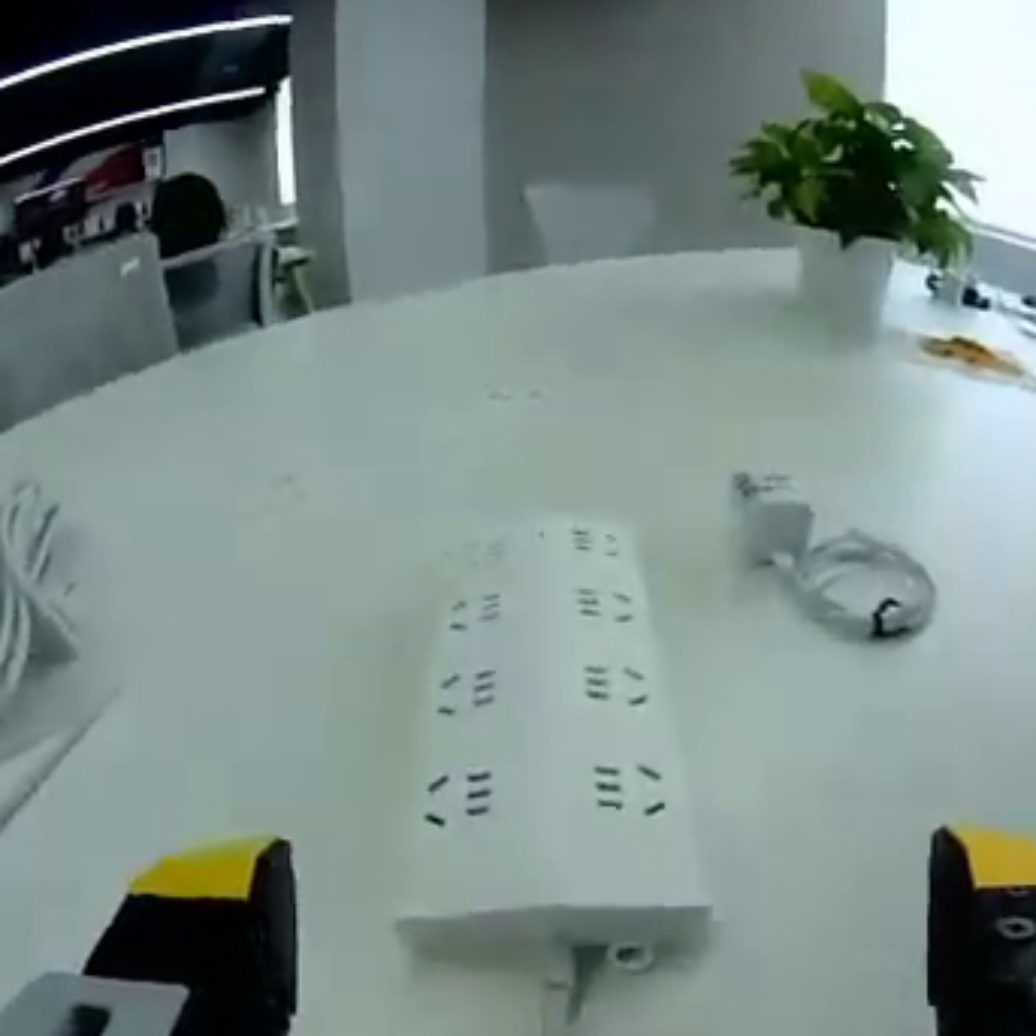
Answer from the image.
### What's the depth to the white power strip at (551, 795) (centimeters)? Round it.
Approx. 18 centimeters

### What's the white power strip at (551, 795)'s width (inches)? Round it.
Approx. 3 inches

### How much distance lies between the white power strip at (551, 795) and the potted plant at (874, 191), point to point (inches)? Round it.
Approx. 33 inches

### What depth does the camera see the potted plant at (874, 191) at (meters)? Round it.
Approx. 0.68 meters

